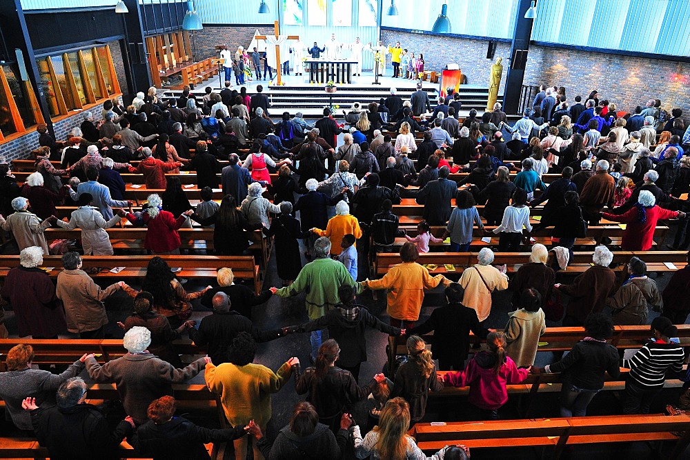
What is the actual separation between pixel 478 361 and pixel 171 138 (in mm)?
7879

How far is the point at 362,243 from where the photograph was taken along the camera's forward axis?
787cm

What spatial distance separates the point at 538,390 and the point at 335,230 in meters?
2.87

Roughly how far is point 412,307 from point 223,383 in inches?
86.6

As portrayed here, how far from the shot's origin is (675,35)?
12.5 meters

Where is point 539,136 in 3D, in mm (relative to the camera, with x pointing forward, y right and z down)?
(11164, 4648, -2229)

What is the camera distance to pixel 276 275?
282 inches

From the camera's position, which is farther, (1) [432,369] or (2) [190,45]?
(2) [190,45]

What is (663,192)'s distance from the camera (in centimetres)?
779

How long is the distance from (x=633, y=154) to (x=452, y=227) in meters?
4.54

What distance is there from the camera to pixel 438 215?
22.5 ft

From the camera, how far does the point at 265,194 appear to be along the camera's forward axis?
26.6ft

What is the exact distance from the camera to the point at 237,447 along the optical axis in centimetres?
378

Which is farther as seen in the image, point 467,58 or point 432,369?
point 467,58

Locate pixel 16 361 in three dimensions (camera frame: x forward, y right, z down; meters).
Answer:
(3.44, -2.42, 0.97)

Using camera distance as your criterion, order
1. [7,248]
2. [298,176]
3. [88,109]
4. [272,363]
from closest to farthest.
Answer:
1. [272,363]
2. [7,248]
3. [298,176]
4. [88,109]

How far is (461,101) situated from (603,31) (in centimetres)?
505

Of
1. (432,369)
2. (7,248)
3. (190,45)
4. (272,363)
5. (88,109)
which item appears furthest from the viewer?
(190,45)

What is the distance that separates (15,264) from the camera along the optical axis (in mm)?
6039

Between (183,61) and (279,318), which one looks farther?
(183,61)

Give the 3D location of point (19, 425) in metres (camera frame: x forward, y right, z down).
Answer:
(3.78, -2.64, 1.59)

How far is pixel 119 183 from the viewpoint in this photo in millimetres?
7430

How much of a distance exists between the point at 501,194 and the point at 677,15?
393 inches
